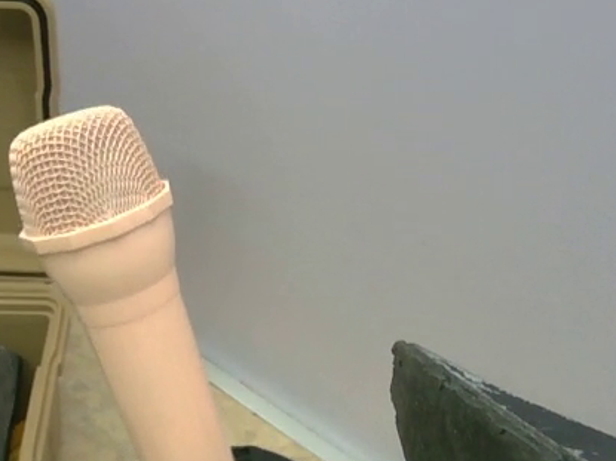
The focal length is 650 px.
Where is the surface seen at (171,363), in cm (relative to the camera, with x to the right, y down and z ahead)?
(-4.6, 4.4, 20.8)

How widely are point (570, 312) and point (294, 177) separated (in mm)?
221

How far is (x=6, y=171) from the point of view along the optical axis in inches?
19.01

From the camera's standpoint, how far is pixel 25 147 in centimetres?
17.9

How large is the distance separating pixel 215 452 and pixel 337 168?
1.007ft

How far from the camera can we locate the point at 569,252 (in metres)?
0.434

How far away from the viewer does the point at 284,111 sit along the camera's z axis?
1.648 ft

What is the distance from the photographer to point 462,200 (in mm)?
458

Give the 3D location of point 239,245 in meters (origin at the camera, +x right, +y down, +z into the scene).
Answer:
(-0.066, 0.014, 0.601)

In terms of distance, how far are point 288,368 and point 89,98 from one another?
332 mm

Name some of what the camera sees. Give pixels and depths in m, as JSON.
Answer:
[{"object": "microphone", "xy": [135, 314], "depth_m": 0.197}]

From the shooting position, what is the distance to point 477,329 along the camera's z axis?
50.2cm

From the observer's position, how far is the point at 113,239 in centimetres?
18.3

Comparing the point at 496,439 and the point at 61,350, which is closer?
the point at 496,439

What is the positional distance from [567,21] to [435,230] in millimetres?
161

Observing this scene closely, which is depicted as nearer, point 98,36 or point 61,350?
point 61,350

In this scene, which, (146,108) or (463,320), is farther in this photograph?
(146,108)

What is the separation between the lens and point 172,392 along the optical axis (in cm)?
21.1
